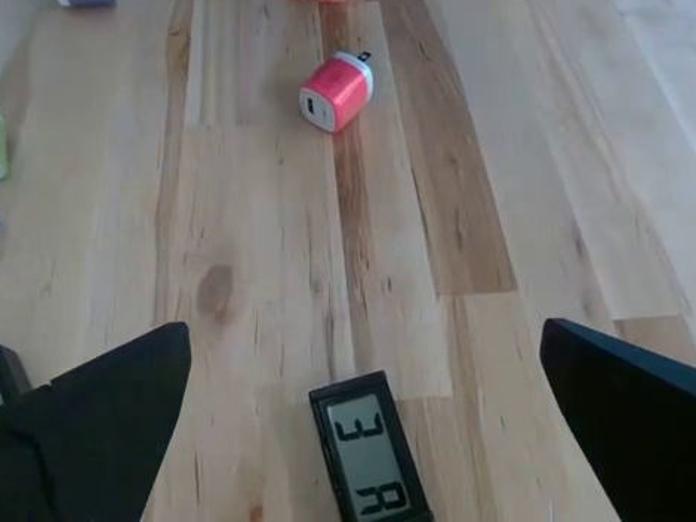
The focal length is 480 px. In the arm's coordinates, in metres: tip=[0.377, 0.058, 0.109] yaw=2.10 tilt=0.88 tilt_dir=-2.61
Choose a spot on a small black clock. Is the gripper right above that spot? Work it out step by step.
Small black clock: pixel (369, 460)
Where the gripper would land: (359, 424)
Error right in the image ≈ 0.004 m
Error up in the image ≈ -0.014 m
Image right, in the arm's axes = (cos(yaw), sin(yaw)) = (cos(2.10), sin(2.10)) = (-0.505, 0.863)
Image up, in the arm's axes = (-sin(yaw), cos(yaw)) = (-0.863, -0.505)
Move = error right × image right + error up × image up = 0.004 × (-0.505, 0.863) + (-0.014) × (-0.863, -0.505) = (0.010, 0.011) m
Target = tip + move = (0.377, 0.058) + (0.010, 0.011) = (0.387, 0.069) m
Length of the move = √(0.010² + 0.011²) = 0.015 m
Lined up (within 0.02 m)? 0.015 < 0.02, so yes
